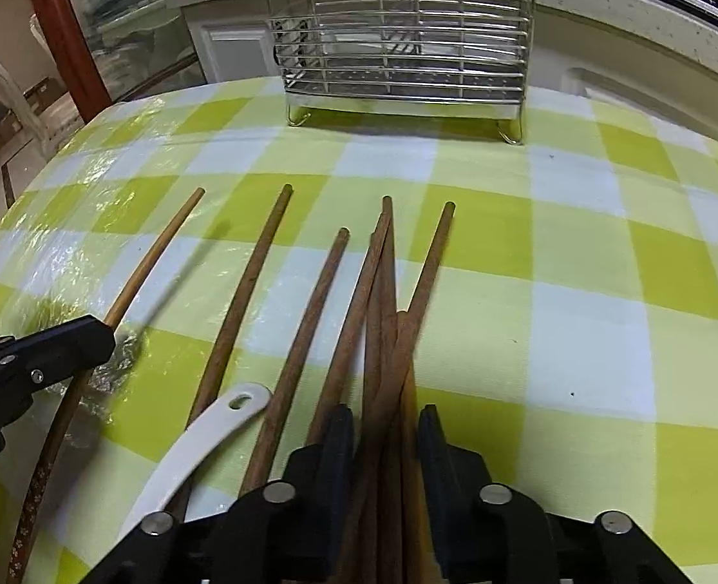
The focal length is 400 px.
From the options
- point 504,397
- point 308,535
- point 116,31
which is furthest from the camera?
point 116,31

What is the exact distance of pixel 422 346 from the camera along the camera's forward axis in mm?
149

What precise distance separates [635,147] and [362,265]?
0.718 ft

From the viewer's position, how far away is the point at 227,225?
209 millimetres

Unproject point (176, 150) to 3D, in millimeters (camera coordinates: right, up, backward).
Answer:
(-145, 114, -278)

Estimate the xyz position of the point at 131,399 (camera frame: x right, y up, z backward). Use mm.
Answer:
(-101, -45, -151)

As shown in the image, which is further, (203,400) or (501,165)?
(501,165)

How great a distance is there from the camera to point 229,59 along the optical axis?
72.5 centimetres

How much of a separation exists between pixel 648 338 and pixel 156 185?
30.7 cm

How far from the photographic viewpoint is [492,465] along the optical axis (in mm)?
118

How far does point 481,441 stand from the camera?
0.124 metres

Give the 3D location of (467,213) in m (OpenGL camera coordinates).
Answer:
(0.053, 0.040, -0.191)

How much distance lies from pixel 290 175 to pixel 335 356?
0.126 metres

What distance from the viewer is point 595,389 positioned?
12.8cm

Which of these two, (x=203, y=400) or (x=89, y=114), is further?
(x=89, y=114)

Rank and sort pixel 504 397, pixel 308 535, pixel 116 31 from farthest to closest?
pixel 116 31 → pixel 504 397 → pixel 308 535

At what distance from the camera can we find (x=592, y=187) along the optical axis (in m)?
0.195

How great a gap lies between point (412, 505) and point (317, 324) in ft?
0.264

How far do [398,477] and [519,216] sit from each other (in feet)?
0.450

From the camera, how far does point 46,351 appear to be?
0.114 m

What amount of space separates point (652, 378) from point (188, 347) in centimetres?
19.7

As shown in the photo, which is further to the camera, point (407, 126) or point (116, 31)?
point (116, 31)

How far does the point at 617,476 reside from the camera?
0.106 meters
